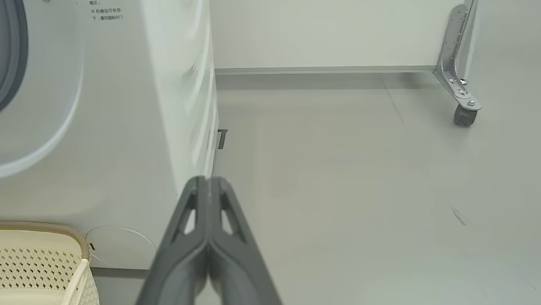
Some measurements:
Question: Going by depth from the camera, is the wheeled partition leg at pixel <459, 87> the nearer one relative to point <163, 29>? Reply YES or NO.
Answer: NO

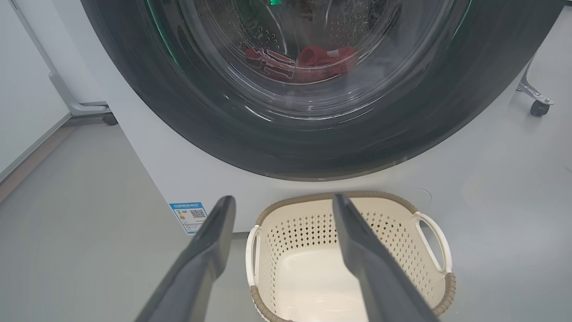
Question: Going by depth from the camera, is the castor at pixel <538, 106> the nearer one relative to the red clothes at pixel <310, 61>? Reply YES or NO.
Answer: NO

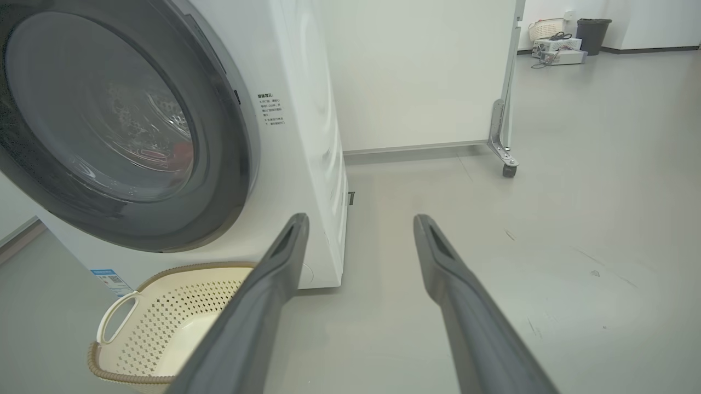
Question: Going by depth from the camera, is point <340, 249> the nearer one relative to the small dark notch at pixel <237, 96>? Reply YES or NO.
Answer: NO

